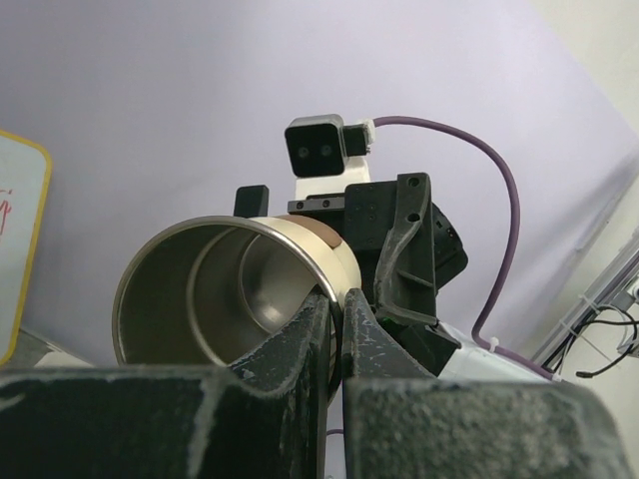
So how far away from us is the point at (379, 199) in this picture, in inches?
It's 11.8 inches away.
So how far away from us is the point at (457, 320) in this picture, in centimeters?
It's roughly 79.2 centimeters from the lens.
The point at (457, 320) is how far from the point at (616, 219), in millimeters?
It's about 370 millimeters.
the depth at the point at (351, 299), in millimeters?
124 millimeters, roughly.
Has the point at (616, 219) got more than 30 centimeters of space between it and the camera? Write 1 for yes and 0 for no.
1
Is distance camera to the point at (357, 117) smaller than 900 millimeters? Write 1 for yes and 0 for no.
1
